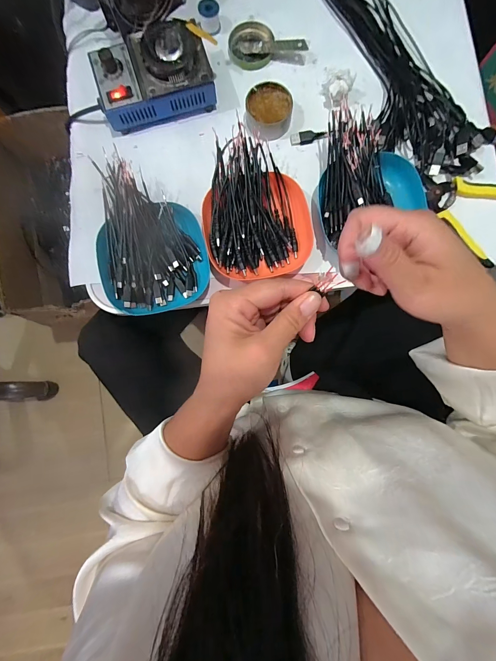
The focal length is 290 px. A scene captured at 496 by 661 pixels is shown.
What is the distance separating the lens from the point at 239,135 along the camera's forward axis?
374 mm

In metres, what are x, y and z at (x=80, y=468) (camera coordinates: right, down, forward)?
(-0.542, 0.450, 0.948)

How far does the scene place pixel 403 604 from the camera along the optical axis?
0.511 ft

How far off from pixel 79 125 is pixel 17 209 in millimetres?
413

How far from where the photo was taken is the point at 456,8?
0.445m

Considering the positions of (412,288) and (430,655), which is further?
(412,288)

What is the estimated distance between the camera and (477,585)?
0.476 feet

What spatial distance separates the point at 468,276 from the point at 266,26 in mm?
484

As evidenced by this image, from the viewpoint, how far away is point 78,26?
0.447 metres

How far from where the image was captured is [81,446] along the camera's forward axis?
0.962m

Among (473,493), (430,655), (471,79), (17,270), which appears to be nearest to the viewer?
(430,655)

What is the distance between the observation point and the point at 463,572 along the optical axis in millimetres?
152

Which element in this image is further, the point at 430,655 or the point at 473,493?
the point at 473,493

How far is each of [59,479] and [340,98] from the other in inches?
45.82

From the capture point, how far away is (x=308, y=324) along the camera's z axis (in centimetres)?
22.4

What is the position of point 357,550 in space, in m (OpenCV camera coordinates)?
(0.073, 0.146, 0.187)

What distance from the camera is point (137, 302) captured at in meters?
0.393

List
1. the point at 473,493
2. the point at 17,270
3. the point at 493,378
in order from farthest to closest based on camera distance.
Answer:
1. the point at 17,270
2. the point at 493,378
3. the point at 473,493

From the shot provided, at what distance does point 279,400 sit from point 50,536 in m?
0.971

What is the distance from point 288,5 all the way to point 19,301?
74.1 centimetres

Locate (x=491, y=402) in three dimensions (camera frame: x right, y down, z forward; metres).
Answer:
(0.221, 0.066, 0.258)

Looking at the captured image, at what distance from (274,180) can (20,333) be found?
890 millimetres
